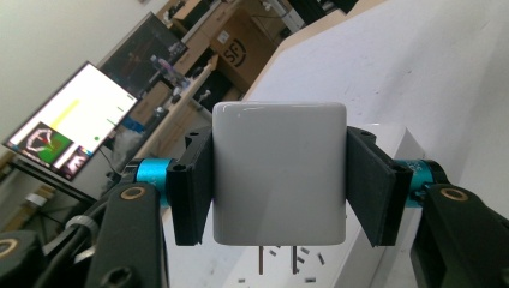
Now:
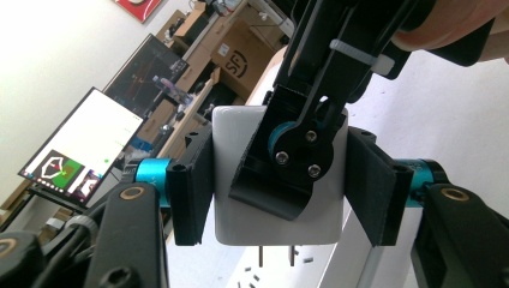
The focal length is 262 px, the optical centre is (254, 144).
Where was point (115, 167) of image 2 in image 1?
[105, 146]
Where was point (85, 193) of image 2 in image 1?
[72, 170]
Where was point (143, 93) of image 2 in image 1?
[139, 72]
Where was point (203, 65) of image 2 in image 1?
[201, 50]
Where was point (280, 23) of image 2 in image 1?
[283, 15]
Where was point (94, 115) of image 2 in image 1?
[86, 91]
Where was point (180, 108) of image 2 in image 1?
[176, 91]
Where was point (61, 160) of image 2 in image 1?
[49, 133]
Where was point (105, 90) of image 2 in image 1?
[99, 66]
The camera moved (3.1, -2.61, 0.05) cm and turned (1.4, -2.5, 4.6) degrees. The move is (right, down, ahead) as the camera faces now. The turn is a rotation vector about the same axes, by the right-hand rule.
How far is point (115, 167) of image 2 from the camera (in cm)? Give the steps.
In image 1: (105, 146)
Lens distortion: small
With the camera's turn undone = (105, 146) rotated by (-1.4, 2.5, -4.6) degrees = (120, 164)
Parallax in x = 120 − 115 = 5 px, too small to triangulate
Depth ≈ 165.7 cm
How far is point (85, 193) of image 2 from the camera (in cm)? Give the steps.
In image 1: (72, 170)
Lens distortion: small
With the camera's turn undone = (72, 170) rotated by (-1.4, 2.5, -4.6) degrees = (91, 189)
Parallax in x = 91 − 85 = 6 px, too small to triangulate
Depth ≈ 152.2 cm
